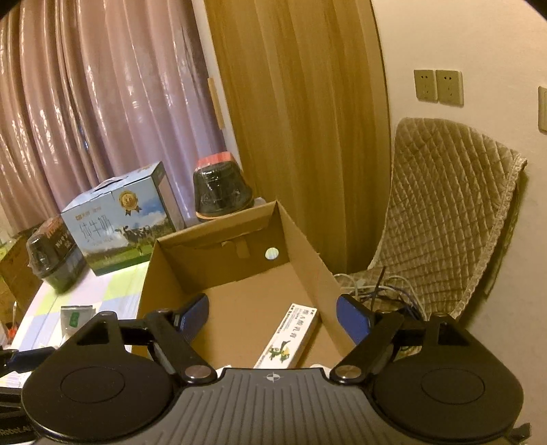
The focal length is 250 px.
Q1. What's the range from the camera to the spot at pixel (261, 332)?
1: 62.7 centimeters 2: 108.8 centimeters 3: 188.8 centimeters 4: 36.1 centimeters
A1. 4

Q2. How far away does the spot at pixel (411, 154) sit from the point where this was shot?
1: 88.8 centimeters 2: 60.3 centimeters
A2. 2

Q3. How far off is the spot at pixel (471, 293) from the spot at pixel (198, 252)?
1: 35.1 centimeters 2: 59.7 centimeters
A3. 2

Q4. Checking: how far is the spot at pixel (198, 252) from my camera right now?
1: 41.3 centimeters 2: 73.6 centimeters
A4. 1

